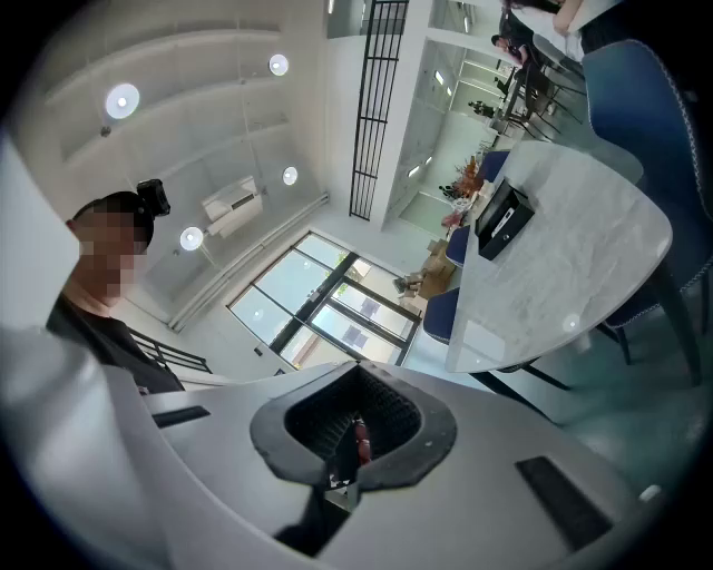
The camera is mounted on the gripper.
**The surface at (360, 207) or the surface at (326, 144): which one is nearer the camera?**
surface at (326, 144)

**i need the depth for the surface at (296, 217)
In feet, please. Roughly is fine. Leave out the unit.**
16

**Along the viewing direction, how far away is the surface at (379, 190), in feet? Roughly is fine. Leave out the unit.**
14

**Camera distance of the surface at (322, 258), in feet? Roughly is fine. Leave out the unit.**
16

